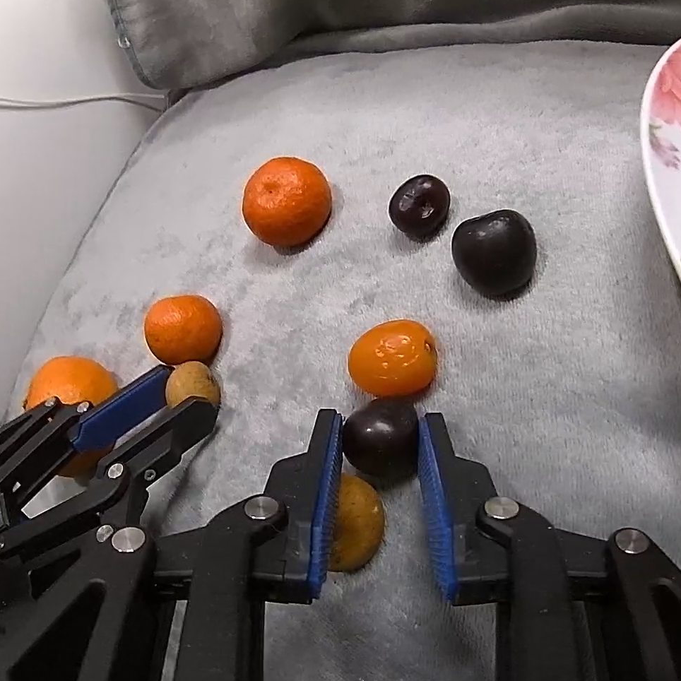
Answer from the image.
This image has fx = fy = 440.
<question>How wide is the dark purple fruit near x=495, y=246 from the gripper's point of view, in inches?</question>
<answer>1.0</answer>
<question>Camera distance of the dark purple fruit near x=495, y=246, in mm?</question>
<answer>124</answer>
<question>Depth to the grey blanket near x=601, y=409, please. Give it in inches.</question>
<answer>4.1</answer>
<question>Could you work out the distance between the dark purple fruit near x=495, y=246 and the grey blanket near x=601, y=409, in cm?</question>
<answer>5.6</answer>
